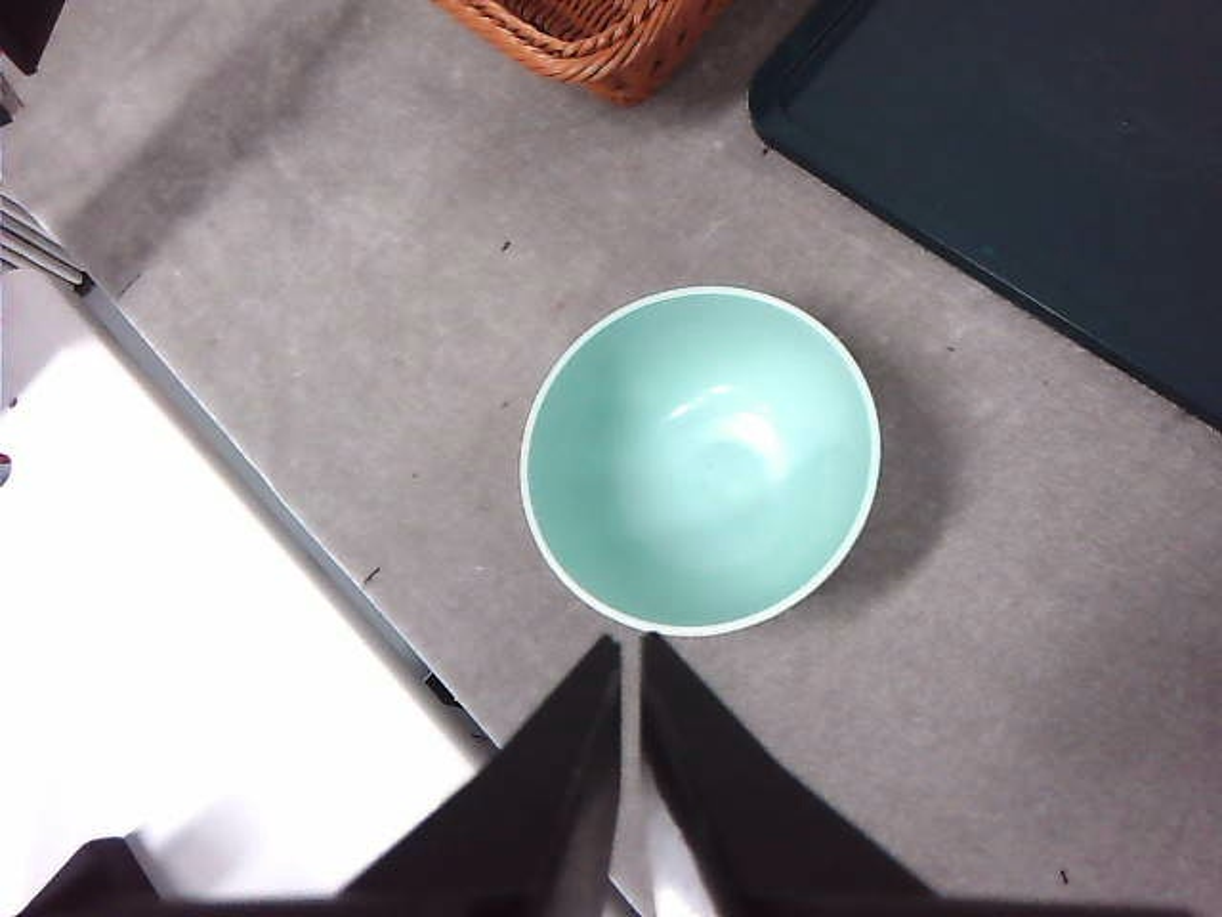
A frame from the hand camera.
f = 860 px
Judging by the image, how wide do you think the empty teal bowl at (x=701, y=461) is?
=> Around 11.5 centimeters.
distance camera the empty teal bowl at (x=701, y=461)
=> Around 33.6 centimeters.
